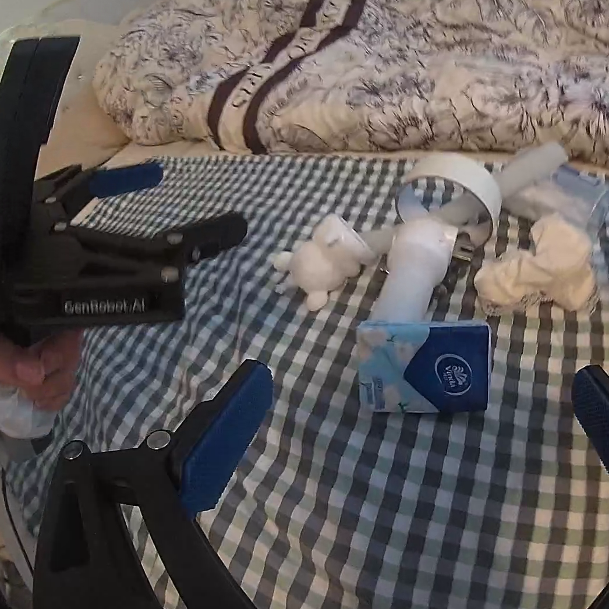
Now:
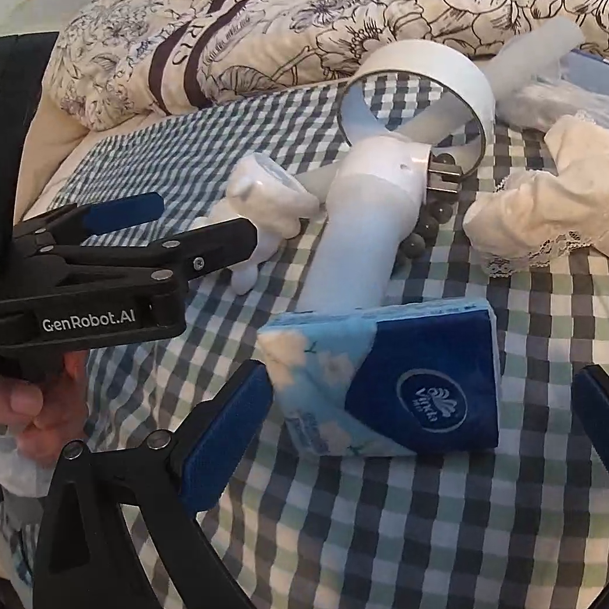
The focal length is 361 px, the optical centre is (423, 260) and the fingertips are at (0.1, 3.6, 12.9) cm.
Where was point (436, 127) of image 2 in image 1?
[461, 214]
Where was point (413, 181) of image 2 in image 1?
[445, 251]
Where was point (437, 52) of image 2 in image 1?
[467, 166]
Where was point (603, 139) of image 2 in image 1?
[567, 234]
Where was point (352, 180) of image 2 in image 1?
[406, 245]
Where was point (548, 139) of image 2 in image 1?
[533, 230]
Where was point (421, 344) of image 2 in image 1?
[452, 341]
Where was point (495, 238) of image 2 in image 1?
[493, 290]
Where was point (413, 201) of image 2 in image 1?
[444, 263]
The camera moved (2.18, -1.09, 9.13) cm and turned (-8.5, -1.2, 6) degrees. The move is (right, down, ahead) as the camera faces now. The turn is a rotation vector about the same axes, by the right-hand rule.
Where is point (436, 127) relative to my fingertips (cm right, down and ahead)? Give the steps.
Same point in image 1: (461, 214)
Lens distortion: too large to triangulate
Estimated depth ≈ 17.9 cm
Right of the camera ≈ 0.6 cm
Down from the camera ≈ -6.9 cm
From the fingertips = (right, down, depth) − fingertips = (0.6, -6.9, 17.9) − (0.1, 3.6, 12.9) = (0.5, -10.5, 5.0) cm
Would closing now pinch that exact spot? no
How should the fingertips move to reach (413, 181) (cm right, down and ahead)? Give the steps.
Same point in image 1: (445, 251)
Lens distortion: small
Without the rotation = (445, 251) rotated by (8.5, 1.2, -6) degrees = (449, 194)
Disparity in x = 449 − 413 = 36 px
Pixels from centre = 449 − 423 = 26 px
Depth = (focal length × move right − pixels from centre × move ahead) / disparity = (361 × 2.18 − 26 × 9.13) / 36 = (786.98 − 237.38) / 36 = 549.6 / 36 = 15.3 cm
Right of the camera = (x − centre x) × depth / focal length = (413 − 423) × 15.3 / 361 = -0.4 cm
Down from the camera = (y − centre y) × depth / focal length = (181 − 260) × 15.3 / 361 = -3.3 cm
From the fingertips = (right, down, depth) − fingertips = (-0.4, -3.3, 15.3) − (0.1, 3.6, 12.9) = (-0.5, -6.9, 2.4) cm
Would closing now pinch that exact spot? no
